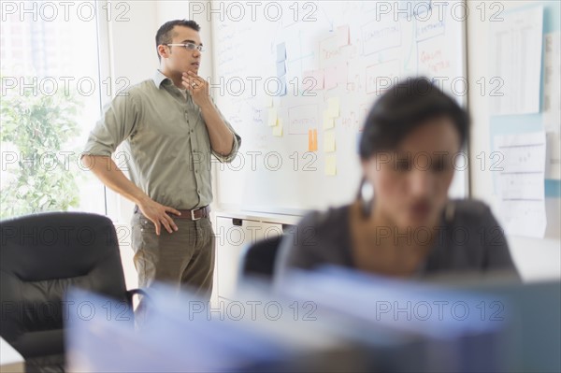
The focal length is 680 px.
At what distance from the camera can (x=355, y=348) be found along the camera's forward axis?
0.36 metres

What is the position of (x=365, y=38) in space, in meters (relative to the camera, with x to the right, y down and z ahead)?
(0.33, -0.58, 2.66)

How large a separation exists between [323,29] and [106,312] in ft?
8.49

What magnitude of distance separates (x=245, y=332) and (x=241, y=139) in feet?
10.7

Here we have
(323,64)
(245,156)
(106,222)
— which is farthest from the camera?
(245,156)

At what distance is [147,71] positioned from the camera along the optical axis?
4.08m

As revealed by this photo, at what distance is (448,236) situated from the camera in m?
0.50

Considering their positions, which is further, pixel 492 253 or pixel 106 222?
pixel 106 222

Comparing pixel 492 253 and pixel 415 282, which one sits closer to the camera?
pixel 415 282

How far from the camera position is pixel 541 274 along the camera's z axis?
0.43 meters

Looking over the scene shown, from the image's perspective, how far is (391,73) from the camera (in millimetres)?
2525

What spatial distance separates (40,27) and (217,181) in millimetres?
1376

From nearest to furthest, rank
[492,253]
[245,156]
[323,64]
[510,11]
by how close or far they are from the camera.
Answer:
[492,253] < [510,11] < [323,64] < [245,156]

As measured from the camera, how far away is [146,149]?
2.97 meters

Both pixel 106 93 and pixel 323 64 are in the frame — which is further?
pixel 106 93

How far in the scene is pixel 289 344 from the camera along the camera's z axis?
345 millimetres

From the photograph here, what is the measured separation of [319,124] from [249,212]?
0.76 meters

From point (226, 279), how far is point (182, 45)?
1259 millimetres

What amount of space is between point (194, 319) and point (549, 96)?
5.68 feet

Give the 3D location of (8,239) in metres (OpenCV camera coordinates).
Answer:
(-0.89, 0.17, 2.22)

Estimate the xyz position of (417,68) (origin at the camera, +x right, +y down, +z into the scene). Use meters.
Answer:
(0.49, -0.42, 2.40)

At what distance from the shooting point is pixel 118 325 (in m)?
0.41

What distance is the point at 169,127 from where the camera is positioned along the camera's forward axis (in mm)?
2949
